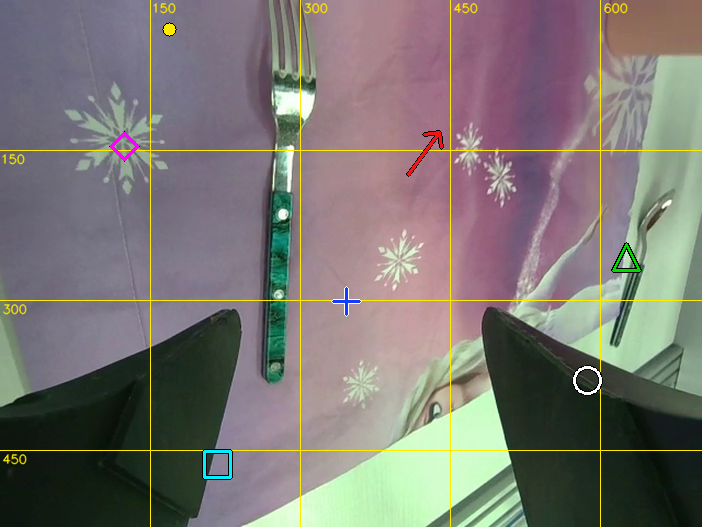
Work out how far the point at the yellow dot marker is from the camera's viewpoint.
7.4 inches
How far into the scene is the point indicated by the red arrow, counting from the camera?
11.5 inches
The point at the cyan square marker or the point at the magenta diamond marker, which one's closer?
the point at the magenta diamond marker
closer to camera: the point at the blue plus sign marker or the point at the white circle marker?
the point at the white circle marker
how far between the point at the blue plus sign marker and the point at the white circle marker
8.1 inches
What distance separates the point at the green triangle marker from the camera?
20.9 inches
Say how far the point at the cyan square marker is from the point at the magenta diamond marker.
7.3 inches
